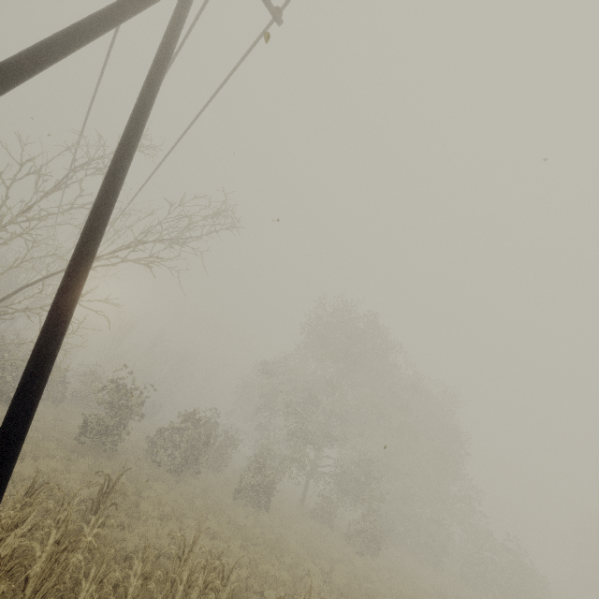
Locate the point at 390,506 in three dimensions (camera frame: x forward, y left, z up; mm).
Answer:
(25422, -7746, -17597)

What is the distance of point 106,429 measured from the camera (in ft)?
50.0

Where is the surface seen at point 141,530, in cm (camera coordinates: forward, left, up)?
(880, 464, -678)

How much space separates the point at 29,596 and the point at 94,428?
11099mm

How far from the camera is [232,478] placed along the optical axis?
21.4m

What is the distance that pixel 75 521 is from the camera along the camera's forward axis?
8.62 m

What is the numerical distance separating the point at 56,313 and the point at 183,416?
16.8 m

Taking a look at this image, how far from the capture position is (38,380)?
11.7 feet

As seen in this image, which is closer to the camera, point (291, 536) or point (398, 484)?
point (291, 536)

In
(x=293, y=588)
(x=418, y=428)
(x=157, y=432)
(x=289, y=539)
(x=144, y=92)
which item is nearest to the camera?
(x=144, y=92)

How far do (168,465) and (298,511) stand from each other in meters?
9.71

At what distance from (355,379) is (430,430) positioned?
8.09m

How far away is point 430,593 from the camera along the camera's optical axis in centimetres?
1698

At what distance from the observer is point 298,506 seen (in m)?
22.7

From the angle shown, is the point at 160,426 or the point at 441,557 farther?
the point at 160,426

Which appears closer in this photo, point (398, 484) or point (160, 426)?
point (398, 484)

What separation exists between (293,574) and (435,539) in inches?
795

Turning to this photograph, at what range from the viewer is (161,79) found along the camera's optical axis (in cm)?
485

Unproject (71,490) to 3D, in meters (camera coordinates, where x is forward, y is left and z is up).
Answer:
(9.61, 7.31, -6.14)

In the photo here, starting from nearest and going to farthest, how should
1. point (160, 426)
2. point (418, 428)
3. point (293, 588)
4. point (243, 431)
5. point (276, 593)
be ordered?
point (276, 593), point (293, 588), point (418, 428), point (160, 426), point (243, 431)

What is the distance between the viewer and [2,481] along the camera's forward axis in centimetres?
331
